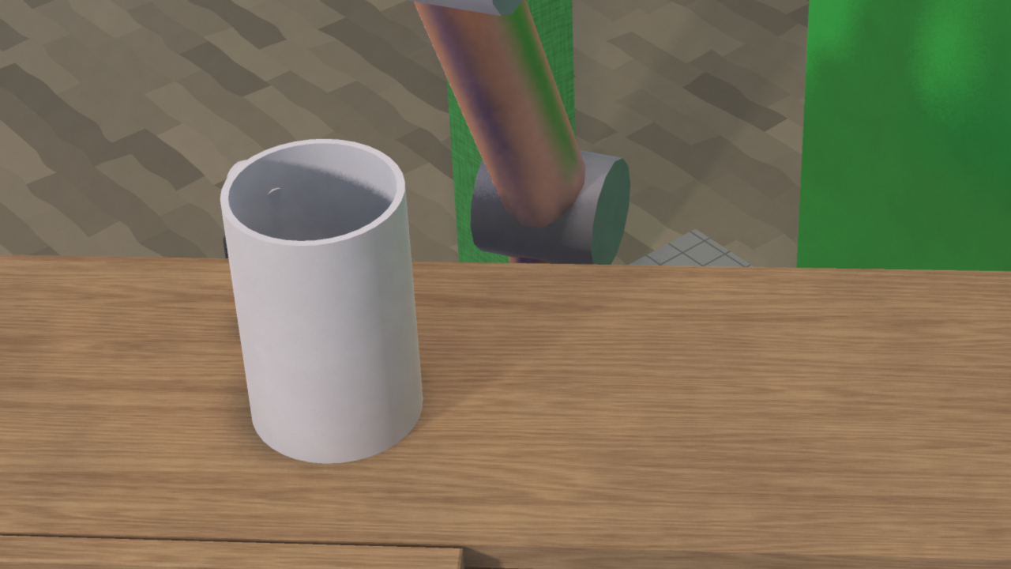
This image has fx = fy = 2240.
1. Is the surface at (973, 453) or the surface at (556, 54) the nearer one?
The surface at (973, 453)
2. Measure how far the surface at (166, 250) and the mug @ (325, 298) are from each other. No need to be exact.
195cm
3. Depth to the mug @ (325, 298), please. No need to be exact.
84cm
